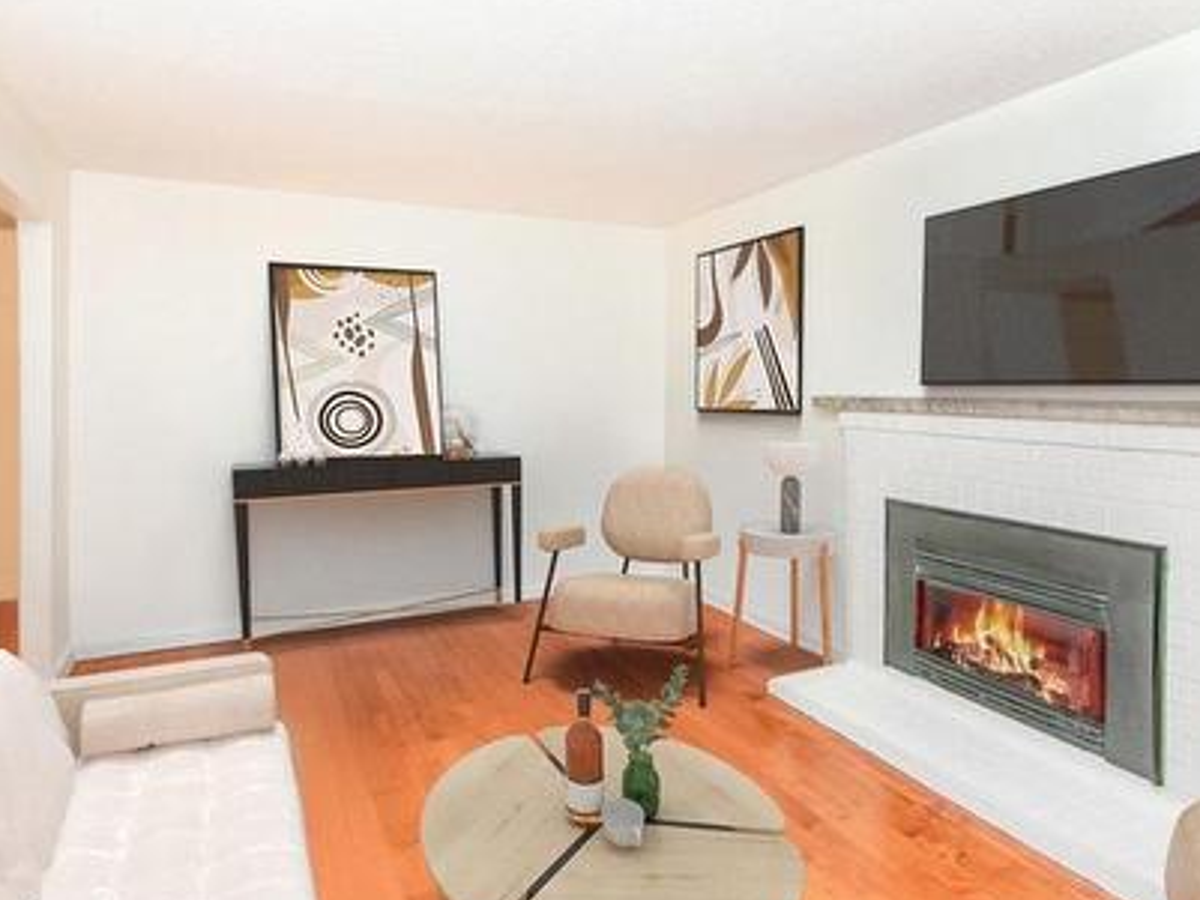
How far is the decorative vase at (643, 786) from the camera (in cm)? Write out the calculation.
Endpoints: (647, 750), (647, 822)
Real size ≈ 15.4 cm
Size in pixels = 822 − 750 = 72 px
Focal length ≈ 780 px
Depth = focal length × real size ÷ size in pixels = 780 × 15.4 ÷ 72 = 166.8 cm
